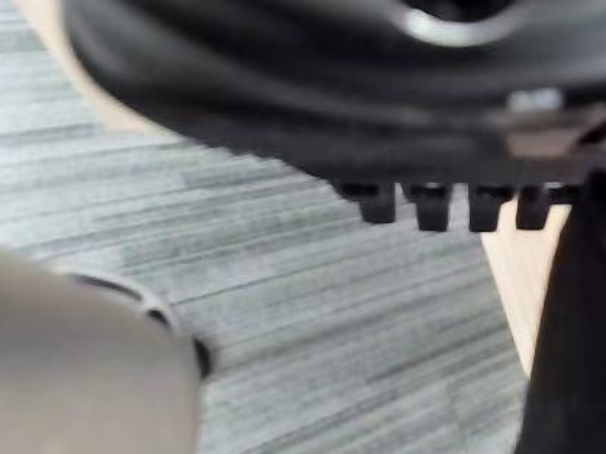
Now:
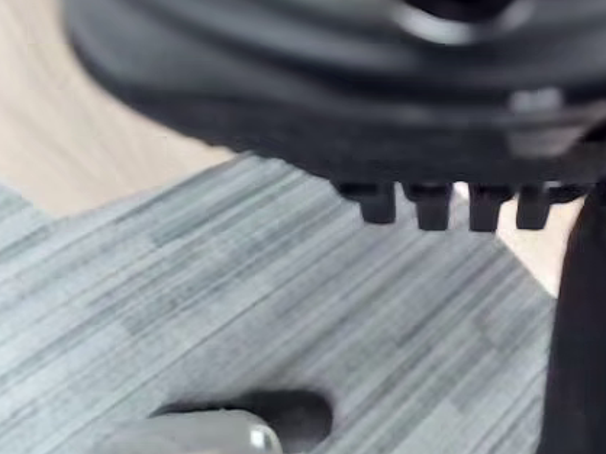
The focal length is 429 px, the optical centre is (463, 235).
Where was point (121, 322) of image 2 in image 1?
[119, 249]
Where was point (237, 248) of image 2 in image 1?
[258, 221]
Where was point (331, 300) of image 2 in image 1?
[324, 310]
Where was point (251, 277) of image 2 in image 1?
[260, 256]
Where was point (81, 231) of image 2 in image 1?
[123, 144]
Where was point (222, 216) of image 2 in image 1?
[259, 185]
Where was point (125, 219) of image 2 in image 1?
[168, 150]
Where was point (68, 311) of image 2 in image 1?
[75, 217]
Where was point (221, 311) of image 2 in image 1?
[217, 277]
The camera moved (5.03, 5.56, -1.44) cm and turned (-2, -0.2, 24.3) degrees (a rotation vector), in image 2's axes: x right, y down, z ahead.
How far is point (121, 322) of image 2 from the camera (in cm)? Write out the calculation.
In image 1: (119, 249)
Lens distortion: small
Without the rotation = (119, 249) rotated by (2, 0.2, -24.3) degrees = (156, 373)
Shift in y = 373 - 322 = 51 px
Pixels from centre = 373 - 235 = 138 px
Depth = (focal length * move down - pixels from centre * move ahead) / shift = (429 * 5.56 - 138 * (-1.44)) / 51 = (2385.24 - (-198.72)) / 51 = 2583.96 / 51 = 50.7 cm
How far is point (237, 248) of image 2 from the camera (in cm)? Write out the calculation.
In image 1: (258, 221)
Lens distortion: small
Without the rotation = (258, 221) rotated by (2, 0.2, -24.3) degrees = (269, 292)
Shift in y = 292 - 248 = 44 px
Pixels from centre = 292 - 235 = 57 px
Depth = (focal length * move down - pixels from centre * move ahead) / shift = (429 * 5.56 - 57 * (-1.44)) / 44 = (2385.24 - (-82.08)) / 44 = 2467.32 / 44 = 56.1 cm
